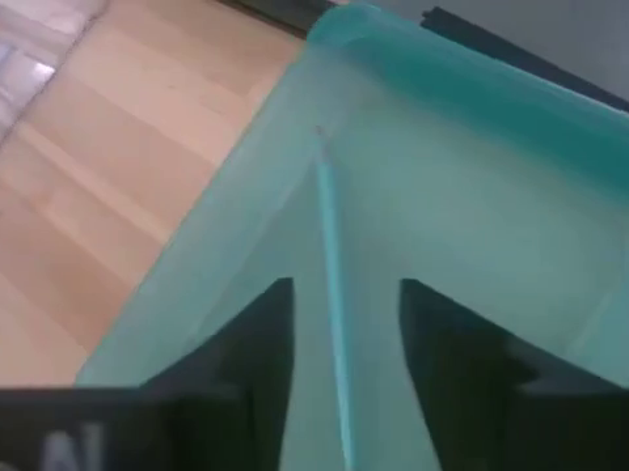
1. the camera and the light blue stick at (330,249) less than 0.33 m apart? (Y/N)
Y
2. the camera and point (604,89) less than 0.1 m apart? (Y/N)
N
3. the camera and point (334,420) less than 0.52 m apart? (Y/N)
Y
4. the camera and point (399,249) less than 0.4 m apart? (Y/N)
Y
